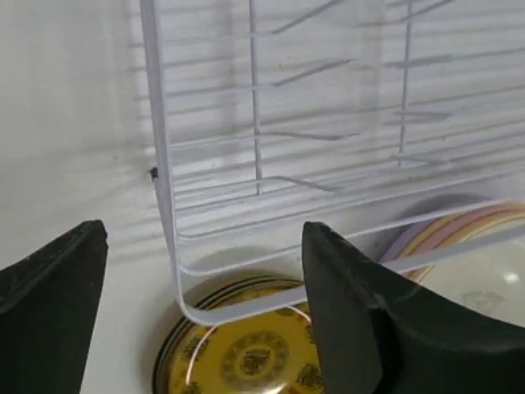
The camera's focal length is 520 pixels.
Determine the left-right offset of the tan-yellow plate at (236, 386) from the fingertips.
0.7 inches right

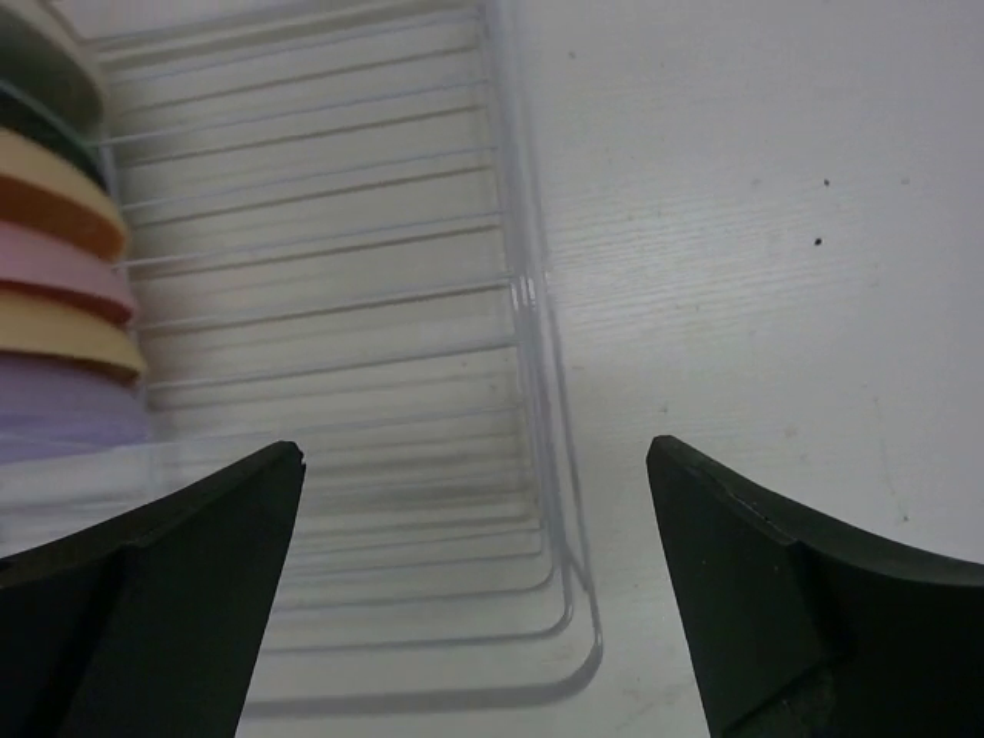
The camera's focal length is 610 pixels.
Determine the left-right offset of the pink plate at (42, 265) from the fingertips.
Options: 6.1 inches left | 6.1 inches right
6.1 inches left

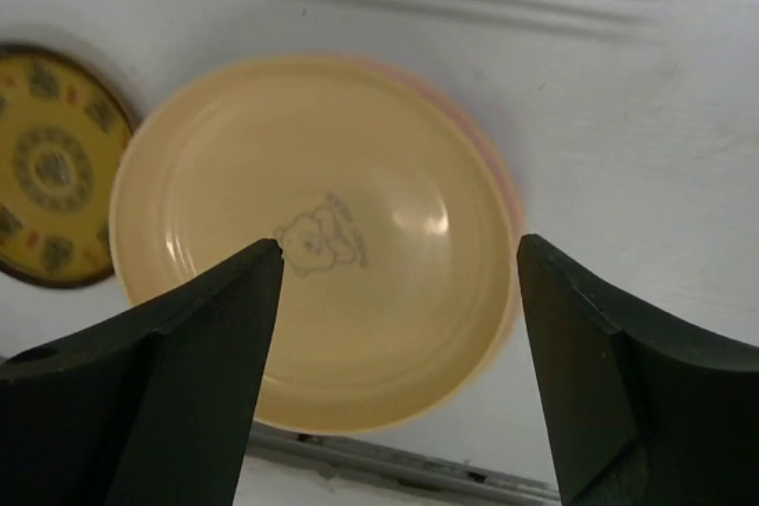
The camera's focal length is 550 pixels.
Determine the left-right offset of the orange-tan plate at (50, 128) from the fingertips.
Options: 8.4 inches left | 8.4 inches right
8.4 inches left

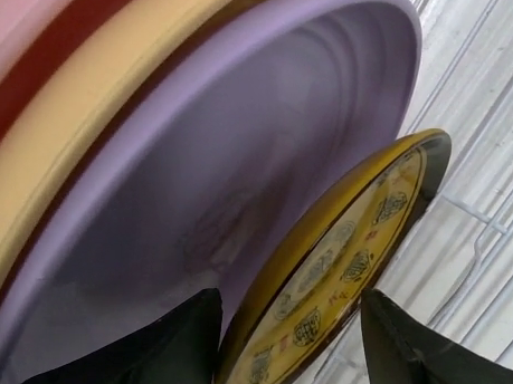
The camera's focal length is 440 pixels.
Determine the left-right offset of the plate at (372, 230) from the fingertips.
Options: 1.6 inches right | 1.6 inches left
1.6 inches right

